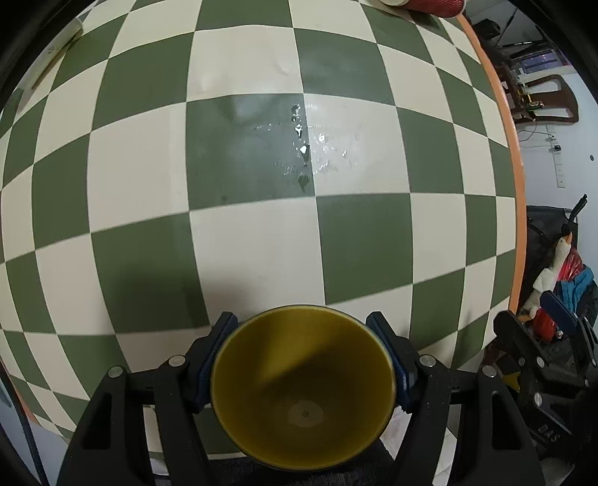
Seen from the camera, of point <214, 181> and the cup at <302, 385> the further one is point <214, 181>.
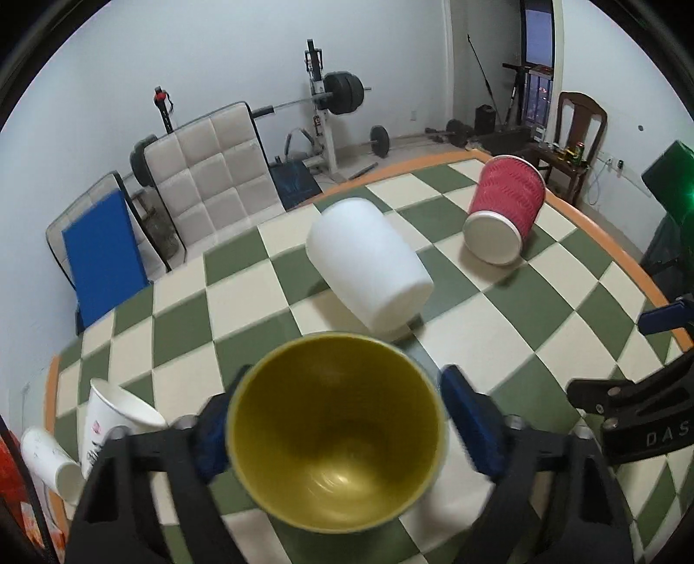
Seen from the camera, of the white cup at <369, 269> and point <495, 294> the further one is point <495, 294>.
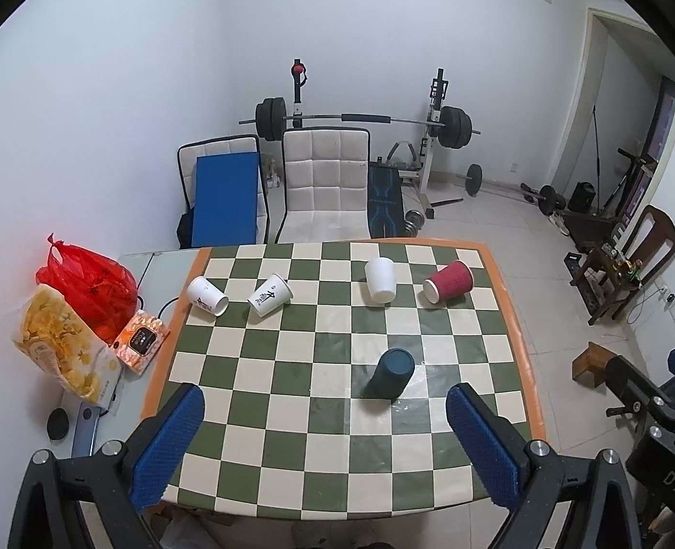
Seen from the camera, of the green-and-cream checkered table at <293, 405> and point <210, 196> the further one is point <210, 196>.
